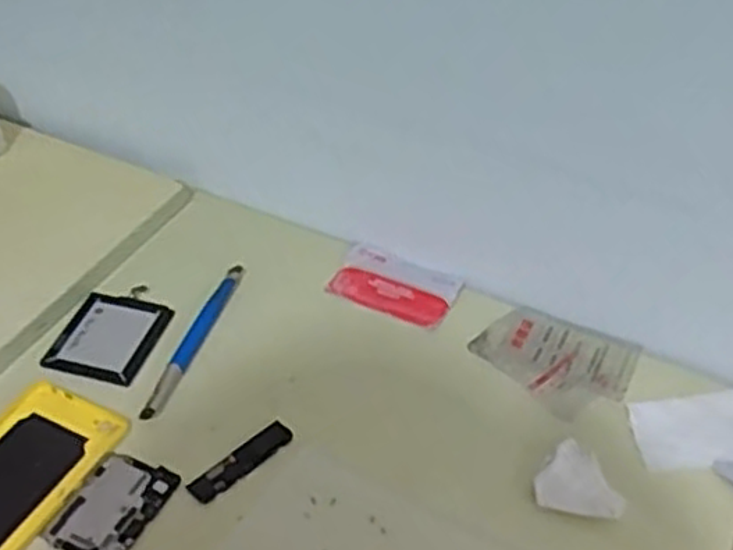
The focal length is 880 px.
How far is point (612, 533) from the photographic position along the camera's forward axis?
1.541ft

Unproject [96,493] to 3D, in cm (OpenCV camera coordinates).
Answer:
(-15.1, 12.2, 49.5)

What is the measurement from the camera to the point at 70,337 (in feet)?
1.880

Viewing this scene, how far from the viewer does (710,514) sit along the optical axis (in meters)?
0.482

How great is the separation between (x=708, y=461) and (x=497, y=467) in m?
0.125

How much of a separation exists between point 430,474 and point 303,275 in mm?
184

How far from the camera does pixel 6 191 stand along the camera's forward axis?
749 mm

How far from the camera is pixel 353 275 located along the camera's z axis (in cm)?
61.8

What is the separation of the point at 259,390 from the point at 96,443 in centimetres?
9.9

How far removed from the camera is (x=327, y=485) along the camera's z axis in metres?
0.494

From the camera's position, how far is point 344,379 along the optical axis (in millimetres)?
557

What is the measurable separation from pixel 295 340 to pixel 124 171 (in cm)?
28.0

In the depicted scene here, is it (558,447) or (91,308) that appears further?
(91,308)

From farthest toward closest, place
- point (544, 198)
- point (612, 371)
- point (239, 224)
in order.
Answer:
point (544, 198) > point (239, 224) > point (612, 371)

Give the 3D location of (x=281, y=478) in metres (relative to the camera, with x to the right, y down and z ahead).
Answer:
(-0.048, 0.115, 0.498)

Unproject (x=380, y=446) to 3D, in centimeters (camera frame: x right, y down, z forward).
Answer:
(0.8, 10.0, 51.4)

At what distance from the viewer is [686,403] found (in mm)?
537

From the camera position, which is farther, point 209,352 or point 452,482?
point 209,352

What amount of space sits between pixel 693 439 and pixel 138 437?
32.9 centimetres

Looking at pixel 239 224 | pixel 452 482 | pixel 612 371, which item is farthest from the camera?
pixel 239 224

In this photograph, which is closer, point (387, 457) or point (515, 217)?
point (387, 457)

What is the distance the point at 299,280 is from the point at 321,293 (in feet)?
0.063

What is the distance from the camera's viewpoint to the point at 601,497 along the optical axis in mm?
485
